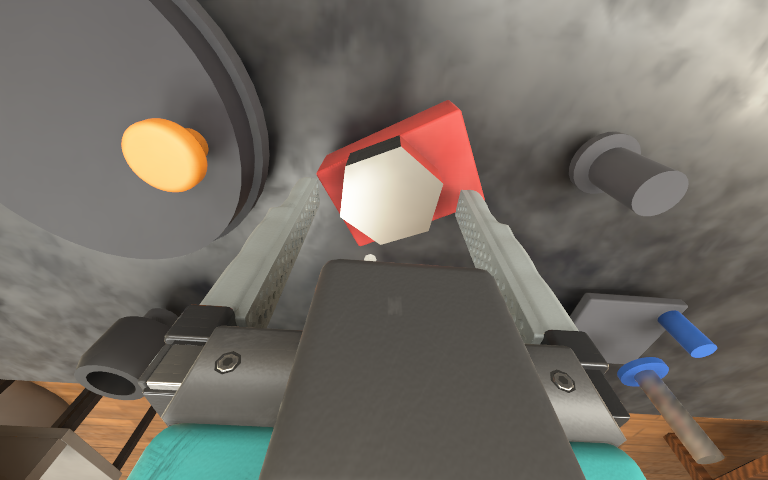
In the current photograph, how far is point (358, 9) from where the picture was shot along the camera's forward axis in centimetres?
15.6

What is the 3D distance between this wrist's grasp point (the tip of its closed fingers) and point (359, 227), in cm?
2.5

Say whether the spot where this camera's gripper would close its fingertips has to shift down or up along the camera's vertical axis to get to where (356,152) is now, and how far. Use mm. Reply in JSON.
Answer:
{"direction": "up", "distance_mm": 24}

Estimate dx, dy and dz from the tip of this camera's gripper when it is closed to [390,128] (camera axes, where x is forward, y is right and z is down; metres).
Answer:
(0.015, 0.001, -0.046)

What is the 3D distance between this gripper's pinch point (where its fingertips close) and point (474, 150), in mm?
77

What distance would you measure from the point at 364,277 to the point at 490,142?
0.181 m

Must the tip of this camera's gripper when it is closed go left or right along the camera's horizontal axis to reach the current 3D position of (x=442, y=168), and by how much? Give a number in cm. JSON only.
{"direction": "right", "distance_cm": 3.2}

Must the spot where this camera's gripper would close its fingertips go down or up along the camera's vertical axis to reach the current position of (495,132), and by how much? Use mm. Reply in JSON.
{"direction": "up", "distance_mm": 47}

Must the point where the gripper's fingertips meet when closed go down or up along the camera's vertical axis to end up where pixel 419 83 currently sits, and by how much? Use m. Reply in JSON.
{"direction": "up", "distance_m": 0.071}

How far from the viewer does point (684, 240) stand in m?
0.237

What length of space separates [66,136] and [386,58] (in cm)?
18.1

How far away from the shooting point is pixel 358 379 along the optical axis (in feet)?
0.108

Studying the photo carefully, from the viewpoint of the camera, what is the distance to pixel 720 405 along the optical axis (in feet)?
1.262

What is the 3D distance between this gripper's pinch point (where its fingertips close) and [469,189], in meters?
0.051

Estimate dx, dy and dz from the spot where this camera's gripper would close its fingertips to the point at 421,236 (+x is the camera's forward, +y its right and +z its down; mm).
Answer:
(71, 28, 22)

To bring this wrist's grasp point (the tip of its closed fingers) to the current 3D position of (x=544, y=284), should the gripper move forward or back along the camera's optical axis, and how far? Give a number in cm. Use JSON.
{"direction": "back", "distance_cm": 6.8}

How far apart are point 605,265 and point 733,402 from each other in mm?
354

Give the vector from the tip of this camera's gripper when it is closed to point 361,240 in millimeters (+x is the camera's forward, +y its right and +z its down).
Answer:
(32, -19, 25)

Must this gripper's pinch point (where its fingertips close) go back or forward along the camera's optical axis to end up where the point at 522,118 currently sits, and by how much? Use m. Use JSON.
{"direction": "forward", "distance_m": 0.019}

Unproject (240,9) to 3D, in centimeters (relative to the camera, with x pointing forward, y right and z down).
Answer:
(15.6, -7.8, -12.6)
